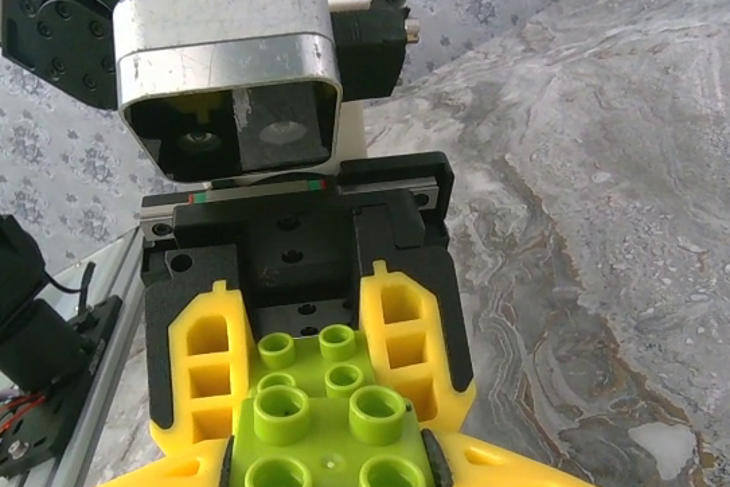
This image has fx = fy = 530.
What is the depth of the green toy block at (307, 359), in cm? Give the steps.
Real size ~ 3.0 cm
Endpoints: (255, 358), (370, 362)
Apparent size = sqrt((370 - 255)**2 + (362 - 358)**2) = 115 px
Depth = focal length * real size / apparent size = 530 * 3.0 / 115 = 13.8 cm
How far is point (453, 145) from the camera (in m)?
0.44
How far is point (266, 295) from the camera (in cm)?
17.7
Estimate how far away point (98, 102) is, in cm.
21.5
